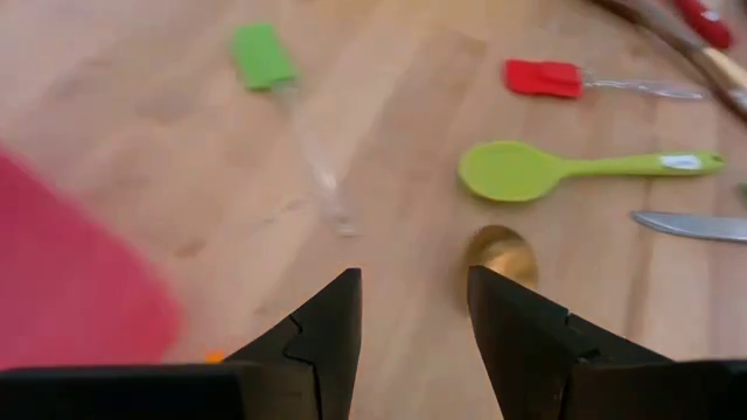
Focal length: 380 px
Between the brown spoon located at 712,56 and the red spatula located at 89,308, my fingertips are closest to the red spatula.
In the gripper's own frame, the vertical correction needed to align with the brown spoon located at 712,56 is 7 cm up.
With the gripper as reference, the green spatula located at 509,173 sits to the right.
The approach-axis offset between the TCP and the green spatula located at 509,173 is 14 cm.
